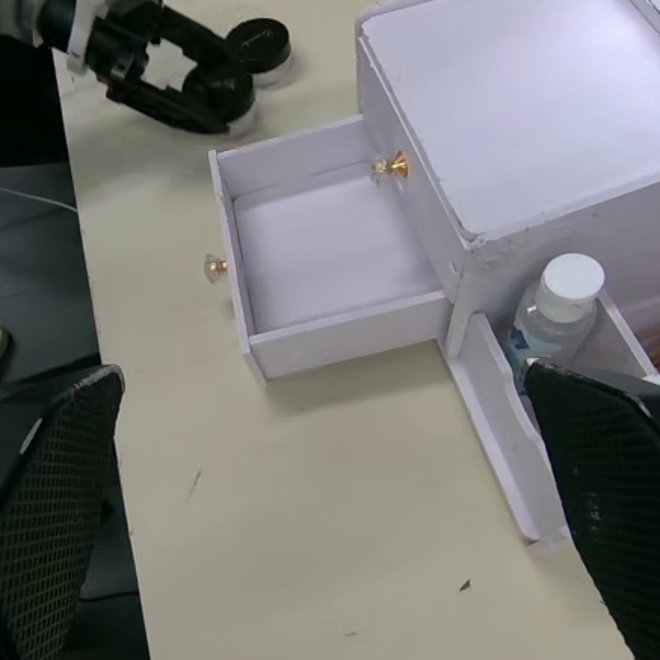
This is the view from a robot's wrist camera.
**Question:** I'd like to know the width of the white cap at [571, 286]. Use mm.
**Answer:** roughly 22mm

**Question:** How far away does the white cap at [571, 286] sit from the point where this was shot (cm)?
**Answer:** Estimated at 23.6cm.

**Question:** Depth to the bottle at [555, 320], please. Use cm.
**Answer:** It's 24.9cm away.

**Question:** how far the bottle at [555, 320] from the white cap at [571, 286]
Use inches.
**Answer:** ~0.7in

